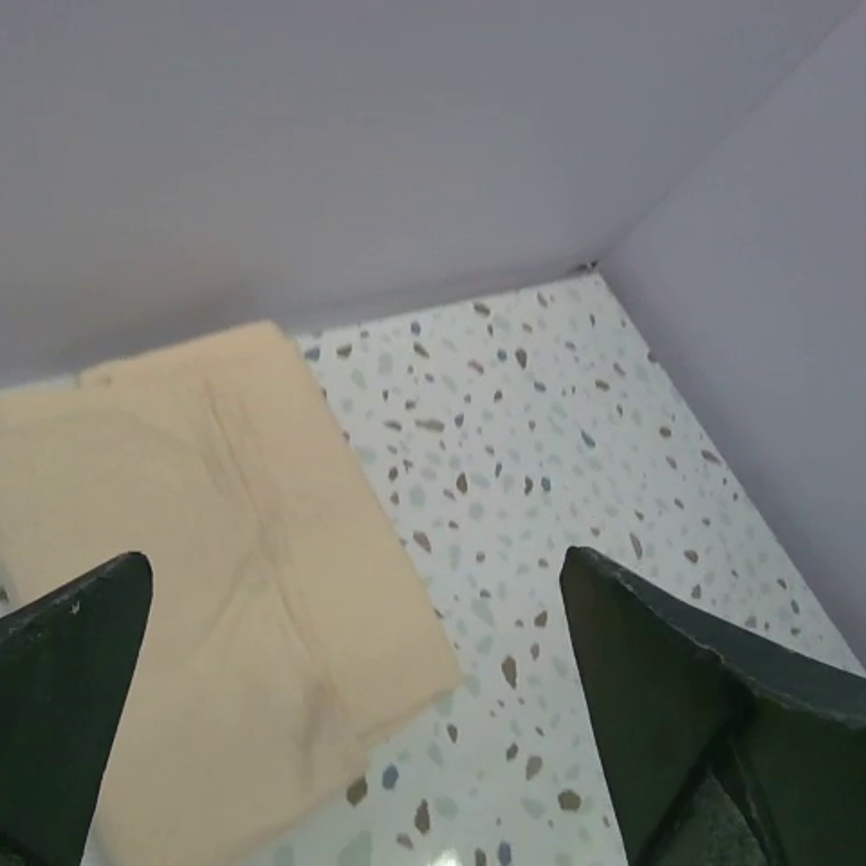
tool tip to the cloth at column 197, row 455: 37.1 cm
